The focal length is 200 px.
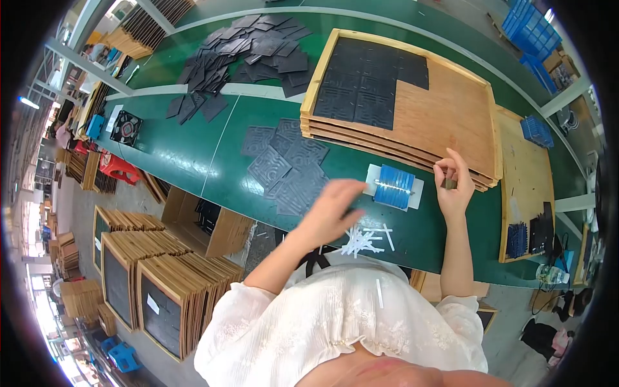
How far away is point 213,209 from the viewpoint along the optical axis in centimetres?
124.0

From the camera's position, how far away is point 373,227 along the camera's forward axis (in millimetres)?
402

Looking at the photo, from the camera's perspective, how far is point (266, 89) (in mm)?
469

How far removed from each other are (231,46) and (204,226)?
1.067 metres

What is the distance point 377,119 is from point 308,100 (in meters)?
0.143

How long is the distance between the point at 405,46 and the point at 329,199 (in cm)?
44.5

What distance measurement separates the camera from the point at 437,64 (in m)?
0.353

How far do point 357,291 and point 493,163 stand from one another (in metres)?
0.427

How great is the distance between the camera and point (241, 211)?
452 millimetres

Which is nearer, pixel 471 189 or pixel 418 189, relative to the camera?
pixel 471 189

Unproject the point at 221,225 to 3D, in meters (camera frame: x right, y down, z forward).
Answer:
(-0.401, 0.148, 0.836)

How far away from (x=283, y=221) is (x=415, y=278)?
2.347 ft

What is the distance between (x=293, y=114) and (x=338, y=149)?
139 millimetres

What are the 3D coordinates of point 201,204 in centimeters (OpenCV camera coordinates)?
(-70.2, 7.2, 116.4)

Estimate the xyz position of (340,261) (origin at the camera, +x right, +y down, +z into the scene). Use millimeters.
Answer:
(78, 168, 464)

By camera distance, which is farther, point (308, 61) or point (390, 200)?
point (308, 61)

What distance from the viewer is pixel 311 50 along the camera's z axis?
46.0 centimetres

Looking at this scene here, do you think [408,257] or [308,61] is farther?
[308,61]

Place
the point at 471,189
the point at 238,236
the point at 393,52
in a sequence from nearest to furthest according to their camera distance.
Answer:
the point at 471,189
the point at 393,52
the point at 238,236

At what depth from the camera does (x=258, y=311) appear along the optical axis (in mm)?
280

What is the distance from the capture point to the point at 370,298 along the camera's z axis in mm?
268

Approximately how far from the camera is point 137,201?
1.310 meters

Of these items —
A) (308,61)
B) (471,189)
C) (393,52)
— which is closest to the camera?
(471,189)
